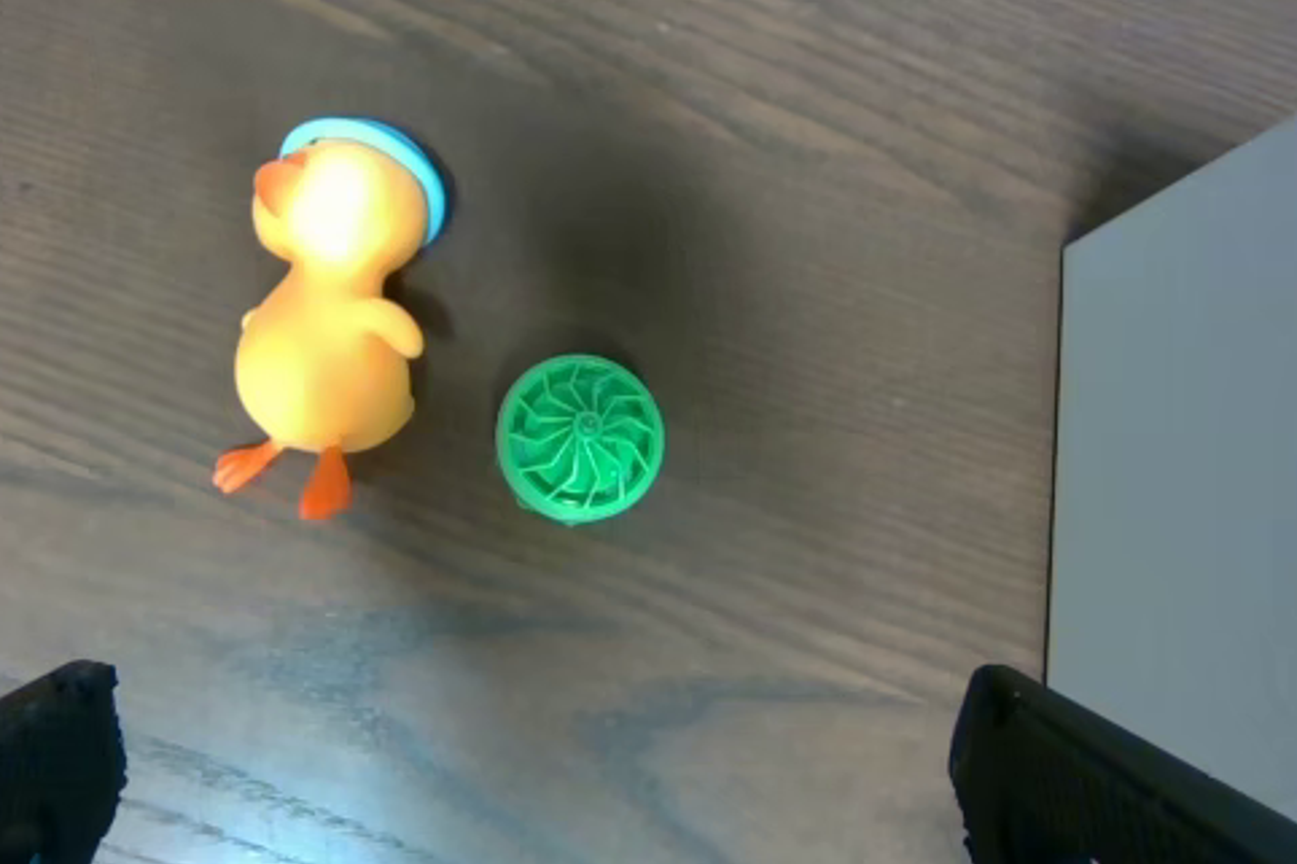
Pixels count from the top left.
How must the green toy near [582, 418] translate in the camera frame (left/right, up/down, forward/back) to arrive where the duck near [348, 203] is?
left by 69 millimeters, then up by 63 millimeters, then back by 10 millimeters

if the fingers only open to 100 millimeters, is the green toy narrow enough for them?
yes

